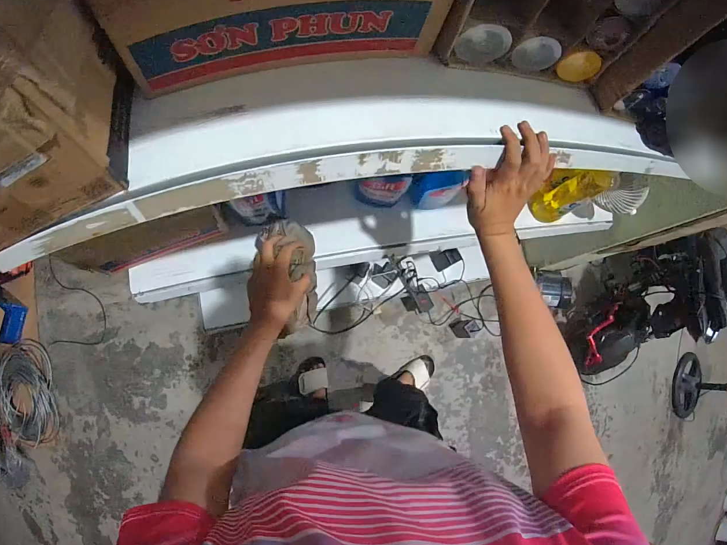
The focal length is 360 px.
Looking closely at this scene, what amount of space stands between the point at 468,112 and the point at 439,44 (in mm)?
77

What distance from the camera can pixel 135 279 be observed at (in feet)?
1.939

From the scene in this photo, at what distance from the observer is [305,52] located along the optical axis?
0.270m

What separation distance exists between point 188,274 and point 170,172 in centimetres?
39.9

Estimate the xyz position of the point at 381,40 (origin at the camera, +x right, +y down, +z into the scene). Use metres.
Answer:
(0.018, -0.215, 0.278)

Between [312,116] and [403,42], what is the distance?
0.118 metres

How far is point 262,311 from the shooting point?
44.1 cm

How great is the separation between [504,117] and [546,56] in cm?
10.6

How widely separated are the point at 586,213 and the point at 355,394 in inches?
37.77

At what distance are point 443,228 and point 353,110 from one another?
428mm

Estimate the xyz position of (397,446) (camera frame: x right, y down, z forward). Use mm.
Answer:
(36, 175, 329)

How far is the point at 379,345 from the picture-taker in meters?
1.273

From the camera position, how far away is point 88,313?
107.8 cm

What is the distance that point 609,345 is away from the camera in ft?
3.345

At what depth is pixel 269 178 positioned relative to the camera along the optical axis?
0.936 feet

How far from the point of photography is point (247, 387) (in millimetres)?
390

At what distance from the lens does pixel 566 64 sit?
1.065ft

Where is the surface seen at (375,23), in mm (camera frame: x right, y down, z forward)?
(12, -223, 260)
